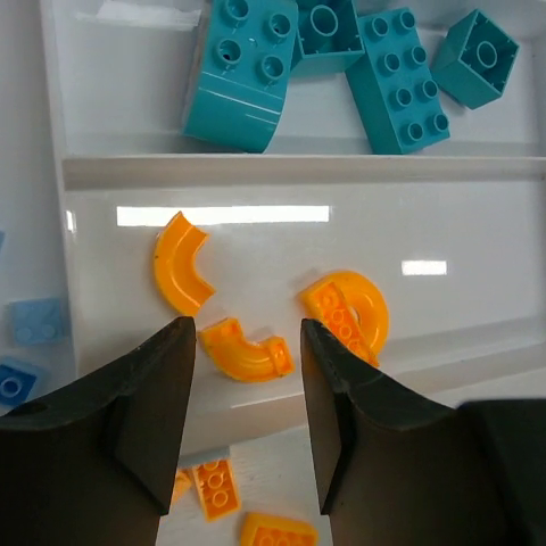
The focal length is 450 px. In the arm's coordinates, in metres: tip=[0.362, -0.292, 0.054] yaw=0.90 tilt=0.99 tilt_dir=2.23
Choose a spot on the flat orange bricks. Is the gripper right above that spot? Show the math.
Flat orange bricks: pixel (212, 484)
Where the gripper would land: (226, 324)
Offset right in the picture ≈ -0.005 m
Offset up in the picture ≈ -0.066 m
Picture right, in the arm's axes = (cos(yaw), sin(yaw)) = (cos(0.90), sin(0.90)) = (0.622, 0.783)
Picture up, in the arm's axes = (-sin(yaw), cos(yaw)) = (-0.783, 0.622)
Move = offset right × picture right + offset up × picture up = -0.005 × (0.622, 0.783) + (-0.066) × (-0.783, 0.622) = (0.049, -0.045) m
Target = tip + move = (0.362, -0.292) + (0.049, -0.045) = (0.411, -0.337) m
Distance to move = √(0.049² + (-0.045)²) = 0.067 m
Lined up (within 0.02 m)? 0.067 ≥ 0.02, so no
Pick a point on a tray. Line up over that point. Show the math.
Tray: pixel (303, 168)
Where the gripper would land: (226, 324)
Offset right in the picture ≈ 0.030 m
Offset up in the picture ≈ 0.065 m
Picture right, in the arm's axes = (cos(yaw), sin(yaw)) = (cos(0.90), sin(0.90)) = (0.622, 0.783)
Picture up, in the arm's axes = (-sin(yaw), cos(yaw)) = (-0.783, 0.622)
Move = offset right × picture right + offset up × picture up = 0.030 × (0.622, 0.783) + 0.065 × (-0.783, 0.622) = (-0.032, 0.064) m
Target = tip + move = (0.362, -0.292) + (-0.032, 0.064) = (0.330, -0.228) m
Distance to move = √((-0.032)² + 0.064²) = 0.072 m
Lined up already (within 0.02 m)? 0.072 ≥ 0.02, so no
